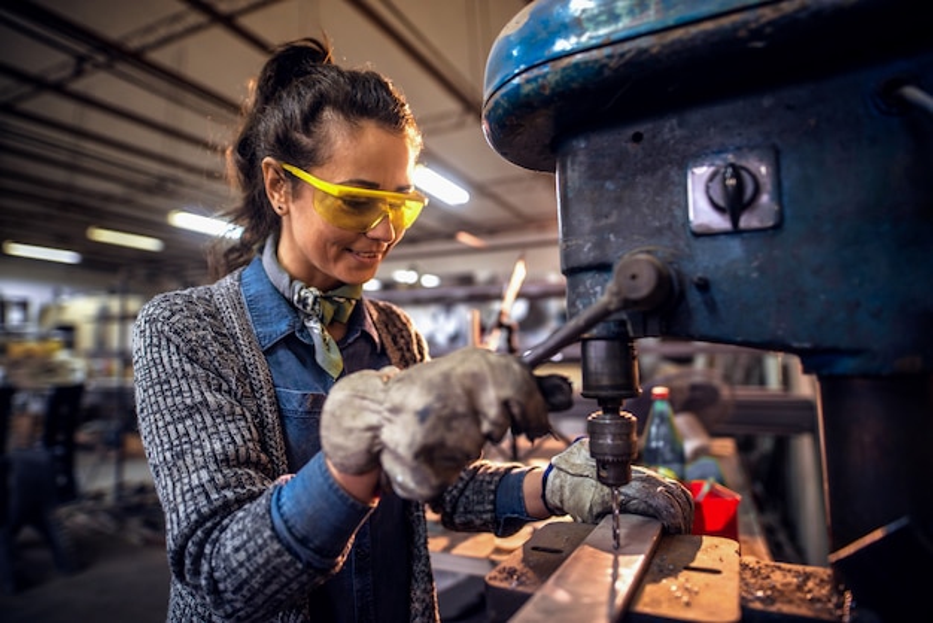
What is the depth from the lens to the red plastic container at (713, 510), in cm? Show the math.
Opposite edges: (713, 481), (713, 536)
Actual span across the line of sight ≈ 12.4 cm
Span in pixels = 536 - 481 = 55 px
Focal length ≈ 550 px
Distance from the camera = focal length × actual span / span in pixels = 550 × 12.4 / 55 = 124.0 cm
